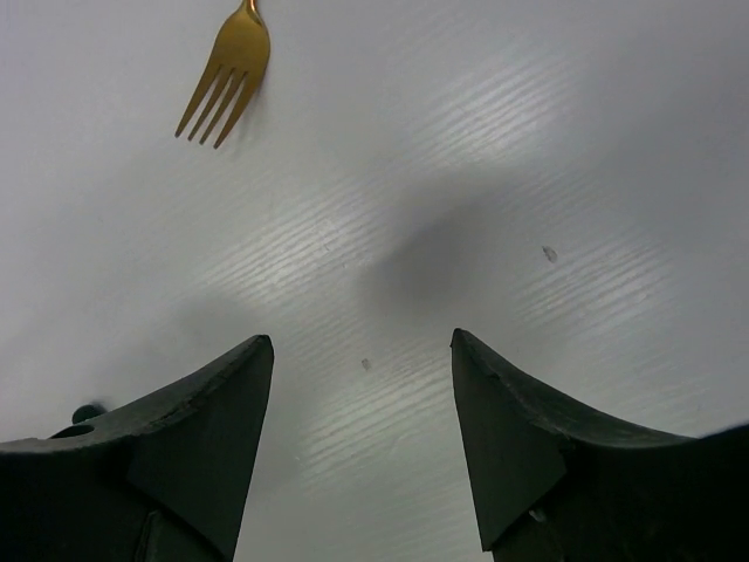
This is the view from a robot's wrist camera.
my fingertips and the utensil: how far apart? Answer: 12.7 cm.
